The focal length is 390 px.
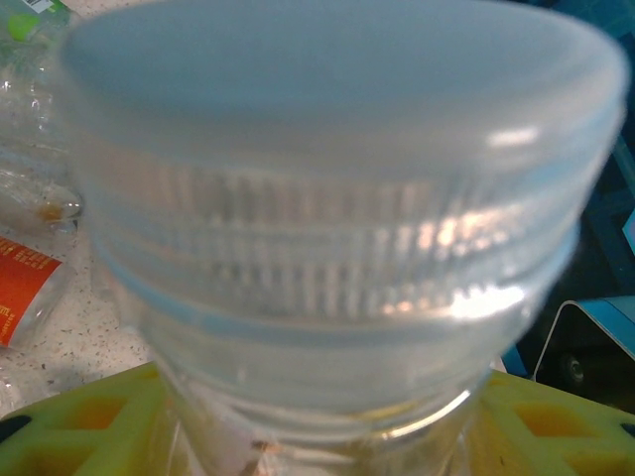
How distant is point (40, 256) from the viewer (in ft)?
0.794

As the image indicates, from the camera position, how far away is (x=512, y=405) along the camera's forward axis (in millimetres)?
68

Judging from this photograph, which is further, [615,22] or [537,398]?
[615,22]

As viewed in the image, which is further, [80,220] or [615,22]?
[615,22]

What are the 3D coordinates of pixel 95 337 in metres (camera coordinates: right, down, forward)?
(-0.166, 0.075, 0.286)

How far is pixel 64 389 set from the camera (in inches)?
10.46

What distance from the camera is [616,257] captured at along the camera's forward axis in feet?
1.705

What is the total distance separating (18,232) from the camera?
0.896ft

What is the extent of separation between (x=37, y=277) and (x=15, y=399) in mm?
89

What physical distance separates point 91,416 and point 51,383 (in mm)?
254

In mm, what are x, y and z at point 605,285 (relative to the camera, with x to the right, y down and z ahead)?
(404, 67, 535)

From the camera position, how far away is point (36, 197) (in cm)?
26.4

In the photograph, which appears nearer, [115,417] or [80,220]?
[115,417]

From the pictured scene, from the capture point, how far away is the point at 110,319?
0.297m

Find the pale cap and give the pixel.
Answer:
(327, 149)

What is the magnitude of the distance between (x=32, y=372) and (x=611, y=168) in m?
0.661

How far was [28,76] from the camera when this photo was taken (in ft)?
0.899

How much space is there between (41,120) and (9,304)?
0.140m
